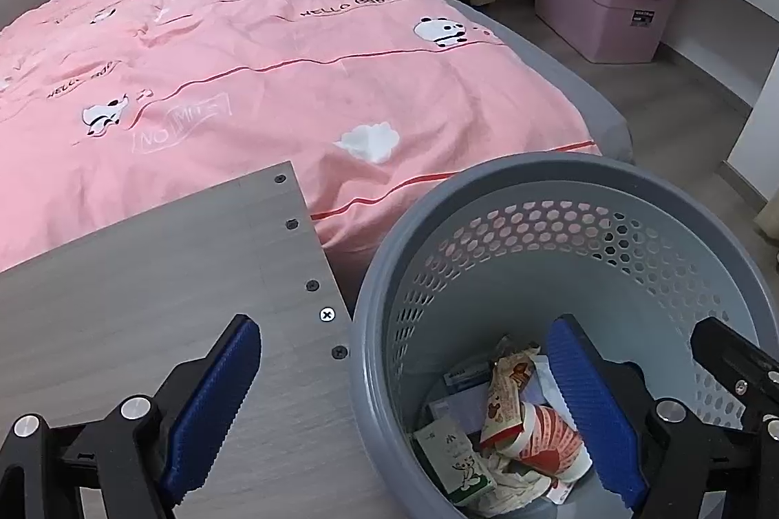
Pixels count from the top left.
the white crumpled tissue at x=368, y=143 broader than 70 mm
No
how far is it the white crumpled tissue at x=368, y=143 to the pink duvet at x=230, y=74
It's about 21.2 cm.
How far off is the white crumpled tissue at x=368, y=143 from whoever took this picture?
45.3 cm or so.
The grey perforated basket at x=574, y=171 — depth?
Looks like 27.1 cm.
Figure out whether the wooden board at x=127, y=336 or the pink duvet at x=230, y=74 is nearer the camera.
The wooden board.
